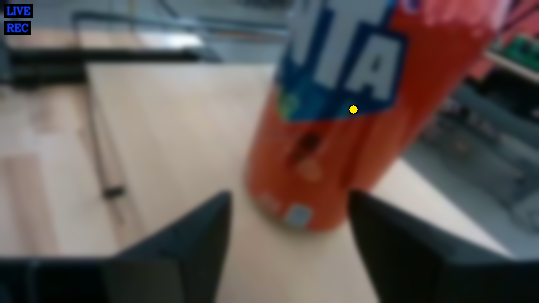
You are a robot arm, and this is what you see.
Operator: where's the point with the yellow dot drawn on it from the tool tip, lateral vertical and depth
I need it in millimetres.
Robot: It needs 19 millimeters right, 37 millimeters up and 3 millimeters back.
